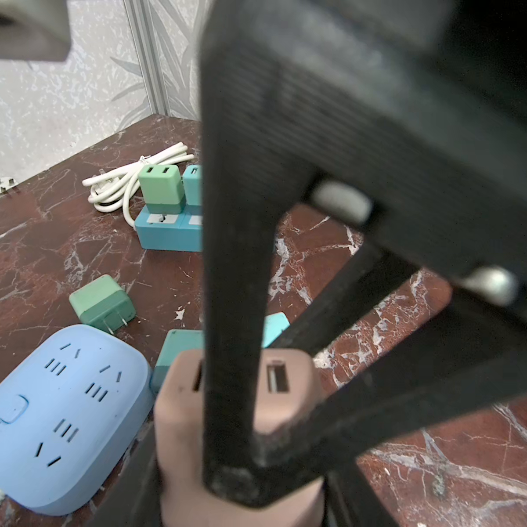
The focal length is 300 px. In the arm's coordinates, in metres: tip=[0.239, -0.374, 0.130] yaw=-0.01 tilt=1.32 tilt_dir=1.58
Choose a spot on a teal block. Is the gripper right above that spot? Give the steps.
Teal block: pixel (166, 233)
Spot straight below the gripper: (262, 521)
Error right in the picture ≈ -0.094 m
Error up in the picture ≈ 0.232 m
Picture right, in the arm's axes = (cos(yaw), sin(yaw)) = (cos(-0.01), sin(-0.01)) = (1.000, -0.010)
Picture up, in the arm's axes = (-sin(yaw), cos(yaw)) = (0.010, 1.000)
Move = error right · picture right + error up · picture up = -0.094 · (1.000, -0.010) + 0.232 · (0.010, 1.000) = (-0.092, 0.233) m
New position = tip + move = (0.239, -0.374) + (-0.092, 0.233) = (0.147, -0.141) m
Distance to move = √((-0.092)² + 0.233²) = 0.251 m
Lined up (within 0.02 m)? 0.251 ≥ 0.02, so no
